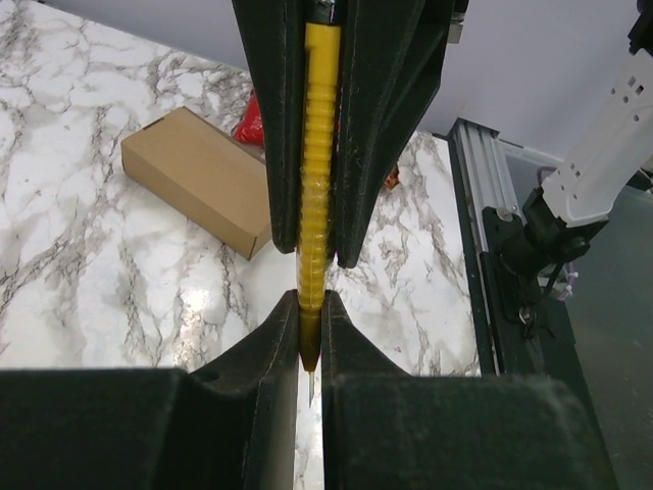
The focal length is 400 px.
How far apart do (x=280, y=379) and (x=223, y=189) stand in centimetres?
38.4

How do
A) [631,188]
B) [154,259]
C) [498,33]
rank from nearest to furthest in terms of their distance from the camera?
[154,259]
[498,33]
[631,188]

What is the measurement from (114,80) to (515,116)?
26.65 inches

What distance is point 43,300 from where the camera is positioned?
0.36 metres

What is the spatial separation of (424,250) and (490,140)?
1.147 feet

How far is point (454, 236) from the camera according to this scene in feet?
1.93

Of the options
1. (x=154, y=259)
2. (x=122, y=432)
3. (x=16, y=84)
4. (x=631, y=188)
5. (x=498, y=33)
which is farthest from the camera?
(x=631, y=188)

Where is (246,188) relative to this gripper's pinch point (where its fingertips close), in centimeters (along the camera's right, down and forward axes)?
(-8.5, -8.7, 29.3)

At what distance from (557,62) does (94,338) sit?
77.3 cm

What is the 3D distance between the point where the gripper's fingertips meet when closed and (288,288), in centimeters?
30.6

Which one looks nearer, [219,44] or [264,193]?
[264,193]

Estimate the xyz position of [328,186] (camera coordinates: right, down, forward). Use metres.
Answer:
(0.000, -0.018, 0.114)

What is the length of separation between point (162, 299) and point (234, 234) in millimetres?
98

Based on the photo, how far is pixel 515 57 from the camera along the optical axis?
65.6 cm

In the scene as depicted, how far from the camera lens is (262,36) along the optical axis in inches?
3.87

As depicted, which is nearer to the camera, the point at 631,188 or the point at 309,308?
the point at 309,308

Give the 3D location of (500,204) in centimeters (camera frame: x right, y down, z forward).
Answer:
(28.6, -7.6, 66.6)

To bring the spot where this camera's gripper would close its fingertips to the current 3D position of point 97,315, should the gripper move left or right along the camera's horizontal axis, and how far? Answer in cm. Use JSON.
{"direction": "left", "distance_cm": 21.0}

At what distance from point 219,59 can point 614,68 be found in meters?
0.66

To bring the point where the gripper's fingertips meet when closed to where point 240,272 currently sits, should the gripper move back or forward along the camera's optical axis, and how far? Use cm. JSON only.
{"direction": "forward", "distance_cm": 29.5}

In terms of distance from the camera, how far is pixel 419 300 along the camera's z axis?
50.4cm

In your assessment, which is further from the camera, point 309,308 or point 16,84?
point 16,84

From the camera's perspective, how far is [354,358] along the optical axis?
8.4 cm

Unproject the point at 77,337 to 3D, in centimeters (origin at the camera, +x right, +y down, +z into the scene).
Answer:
(-22.6, 7.8, 35.5)

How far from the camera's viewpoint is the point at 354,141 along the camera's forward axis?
0.10m

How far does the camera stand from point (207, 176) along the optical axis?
1.428ft

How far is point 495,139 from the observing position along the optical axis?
774mm
